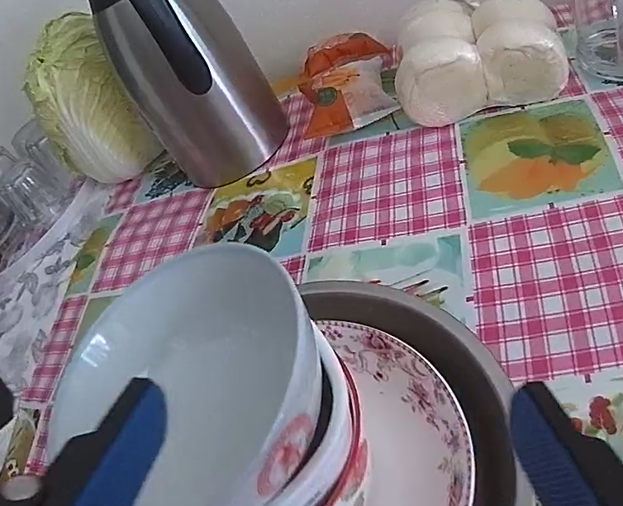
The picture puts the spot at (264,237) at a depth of 16.8 inches.
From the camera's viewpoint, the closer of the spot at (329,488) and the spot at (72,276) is the spot at (329,488).
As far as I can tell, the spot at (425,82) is 15.2 inches from the camera.
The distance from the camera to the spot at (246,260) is 7.2 inches.
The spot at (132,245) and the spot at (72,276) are 3.7 inches apart.
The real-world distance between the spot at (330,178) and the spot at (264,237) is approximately 3.0 inches.
